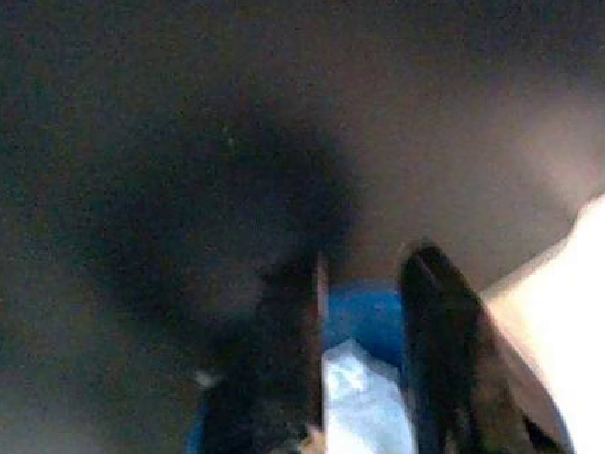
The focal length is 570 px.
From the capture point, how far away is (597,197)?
0.744 metres

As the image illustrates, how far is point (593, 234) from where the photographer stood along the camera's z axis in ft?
2.578

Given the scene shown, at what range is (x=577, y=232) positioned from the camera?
776 millimetres

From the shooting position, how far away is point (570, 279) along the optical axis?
76.0cm
